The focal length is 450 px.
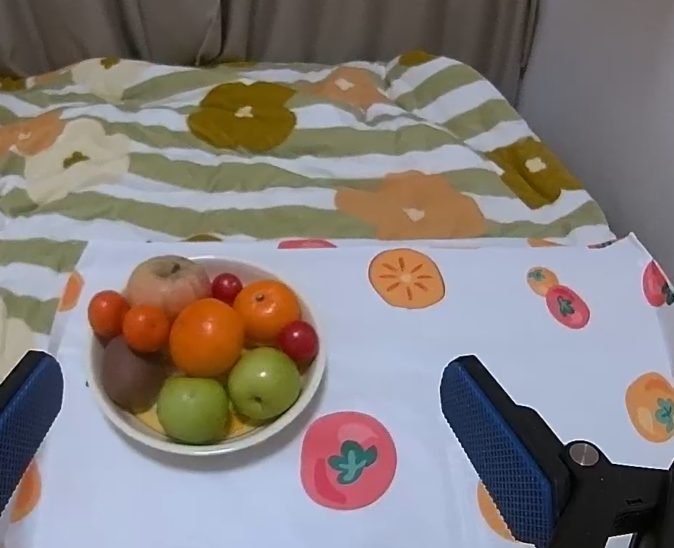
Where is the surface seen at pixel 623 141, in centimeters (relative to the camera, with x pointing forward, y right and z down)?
(98.5, 78.2, -31.6)

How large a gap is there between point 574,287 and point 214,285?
1.354 ft

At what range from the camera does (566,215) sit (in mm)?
841

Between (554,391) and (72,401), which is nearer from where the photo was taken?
(72,401)

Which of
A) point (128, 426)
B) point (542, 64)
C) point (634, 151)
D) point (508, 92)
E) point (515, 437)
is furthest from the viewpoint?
point (508, 92)

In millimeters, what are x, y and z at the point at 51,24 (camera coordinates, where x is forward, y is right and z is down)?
(1057, -884, -793)

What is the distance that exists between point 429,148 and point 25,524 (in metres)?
0.94

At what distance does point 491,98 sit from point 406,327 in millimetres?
912

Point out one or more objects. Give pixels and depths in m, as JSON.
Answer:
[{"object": "white fruit-print tablecloth", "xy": [440, 336], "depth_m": 0.430}, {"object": "striped flower quilt", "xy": [227, 161], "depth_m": 0.894}, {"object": "pale apple", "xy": [167, 282], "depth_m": 0.345}, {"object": "cream bowl", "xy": [232, 440], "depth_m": 0.312}, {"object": "brown kiwi", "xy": [130, 377], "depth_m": 0.316}]

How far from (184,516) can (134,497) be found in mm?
41

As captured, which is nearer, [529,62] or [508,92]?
[529,62]

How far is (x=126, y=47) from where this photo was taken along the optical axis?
1.16m

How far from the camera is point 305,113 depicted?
0.95 meters

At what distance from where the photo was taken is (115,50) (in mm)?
1138

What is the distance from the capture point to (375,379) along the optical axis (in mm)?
390

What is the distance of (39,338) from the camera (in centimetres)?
57.1

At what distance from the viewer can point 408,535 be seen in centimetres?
29.4

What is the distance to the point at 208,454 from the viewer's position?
29.1cm
